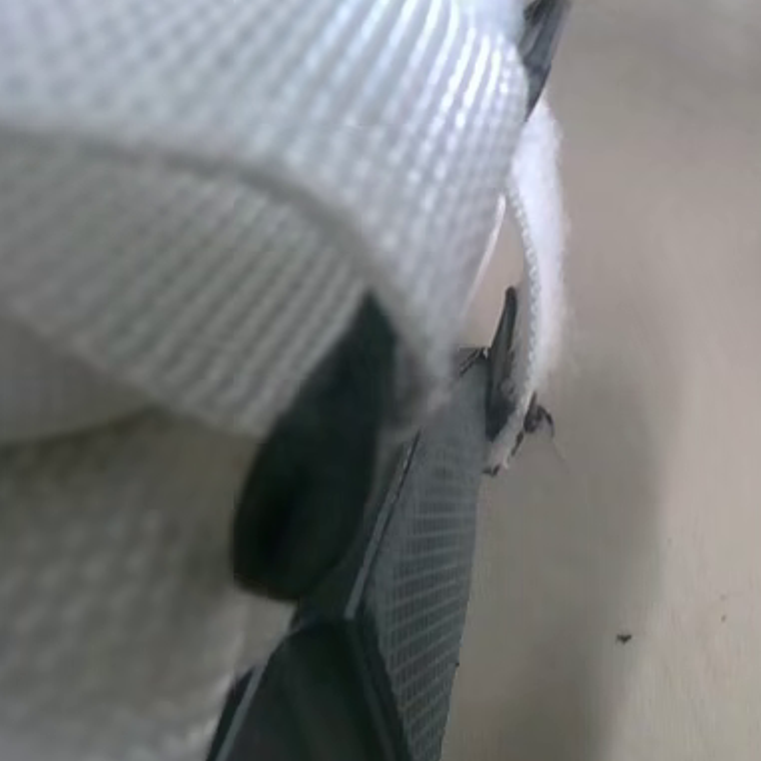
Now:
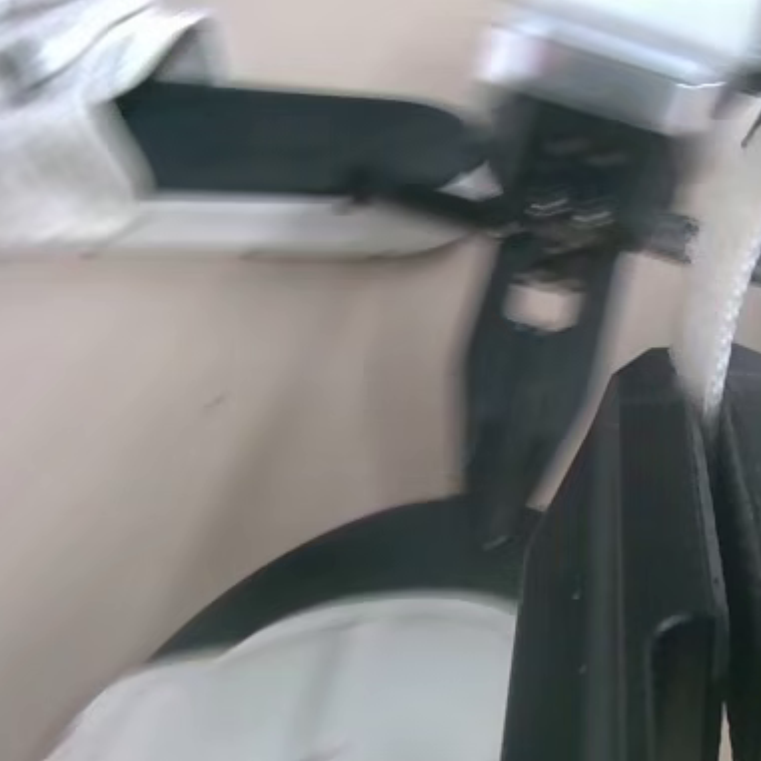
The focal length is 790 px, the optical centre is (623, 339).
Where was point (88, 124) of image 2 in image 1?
out of view
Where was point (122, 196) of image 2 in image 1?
out of view
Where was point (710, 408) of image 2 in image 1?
moved
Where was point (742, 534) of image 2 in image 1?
on the gripper
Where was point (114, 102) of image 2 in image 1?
out of view
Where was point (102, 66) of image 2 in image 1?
out of view
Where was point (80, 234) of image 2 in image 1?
out of view
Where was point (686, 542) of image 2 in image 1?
on the gripper
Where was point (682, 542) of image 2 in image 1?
on the gripper
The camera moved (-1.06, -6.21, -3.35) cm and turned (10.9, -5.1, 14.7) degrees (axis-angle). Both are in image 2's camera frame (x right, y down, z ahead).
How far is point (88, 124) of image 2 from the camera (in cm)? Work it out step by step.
In image 1: out of view, so can't triangulate
Depth by eye ~ 26.9 cm
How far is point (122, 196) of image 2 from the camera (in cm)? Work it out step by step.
In image 1: out of view, so can't triangulate
Depth by eye ~ 28.6 cm
